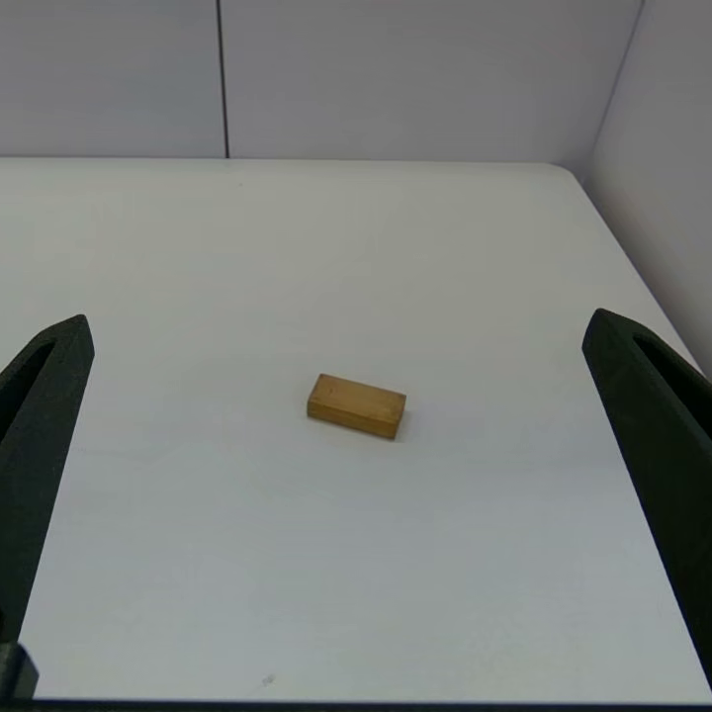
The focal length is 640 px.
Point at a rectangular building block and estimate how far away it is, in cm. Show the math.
Pixel: (361, 406)
Endpoints: (310, 394), (400, 417)
Size in pixels = sqrt((400 - 310)^2 + (417 - 394)^2) = 93 px
True size ≈ 5.4 cm
Distance = focal length * true size / size in pixels = 640 * 5.4 / 93 = 37.2 cm
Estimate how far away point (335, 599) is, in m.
0.30
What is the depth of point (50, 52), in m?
0.60
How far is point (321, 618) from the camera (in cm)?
29.3
